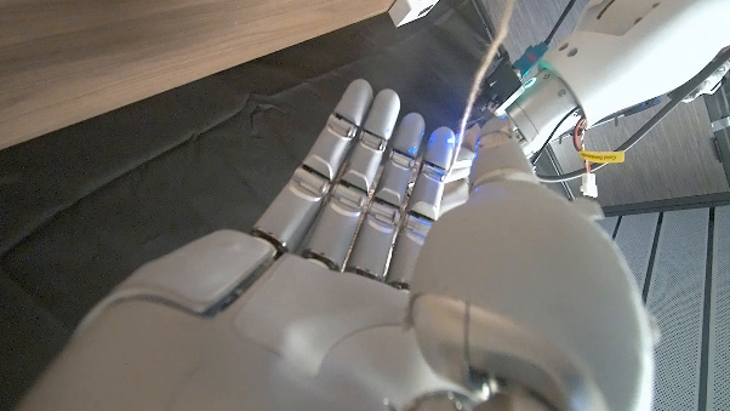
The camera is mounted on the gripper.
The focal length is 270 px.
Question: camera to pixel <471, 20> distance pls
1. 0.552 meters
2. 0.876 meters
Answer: 2. 0.876 meters

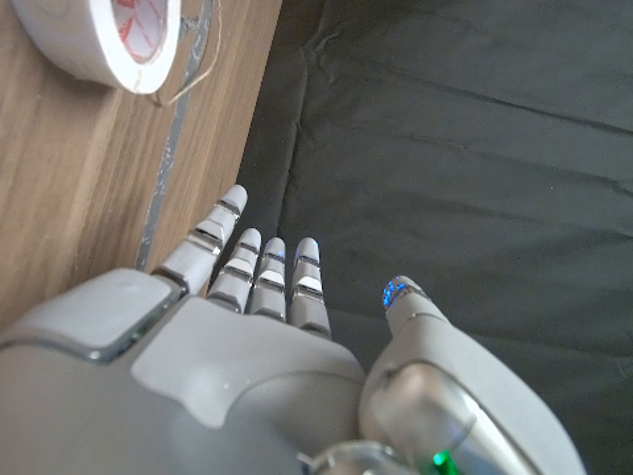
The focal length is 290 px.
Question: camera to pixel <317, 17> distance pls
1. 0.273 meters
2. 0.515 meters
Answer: 2. 0.515 meters

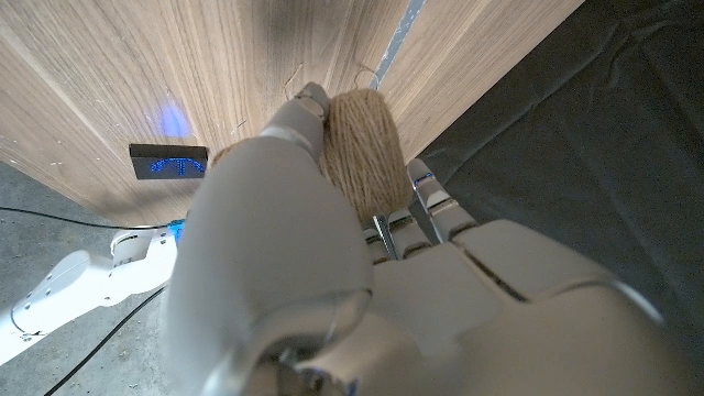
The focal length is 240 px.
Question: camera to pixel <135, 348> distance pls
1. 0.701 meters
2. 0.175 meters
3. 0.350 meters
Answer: 1. 0.701 meters

